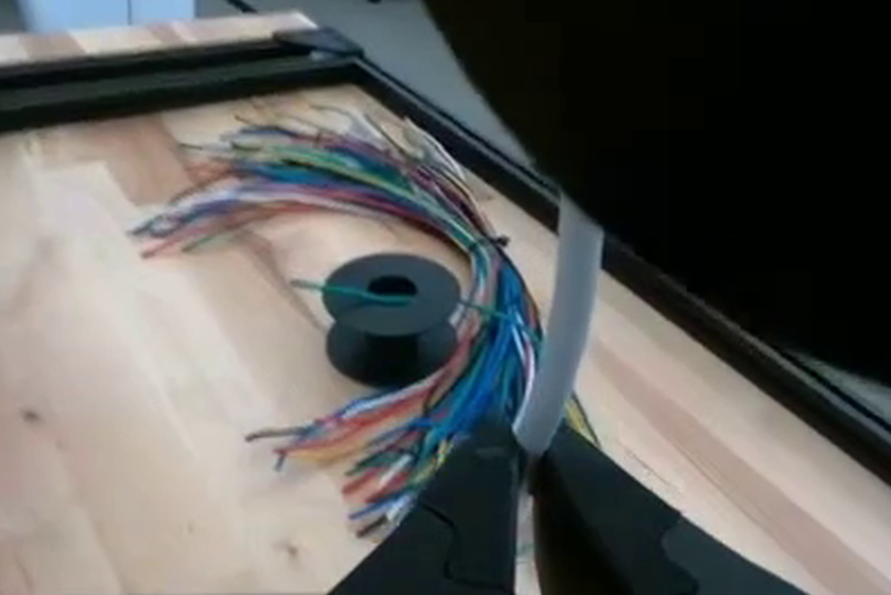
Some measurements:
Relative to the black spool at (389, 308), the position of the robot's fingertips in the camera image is lower.
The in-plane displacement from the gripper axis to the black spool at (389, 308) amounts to 4.3 cm to the left and 5.9 cm down.
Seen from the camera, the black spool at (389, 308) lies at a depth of 34.4 cm.
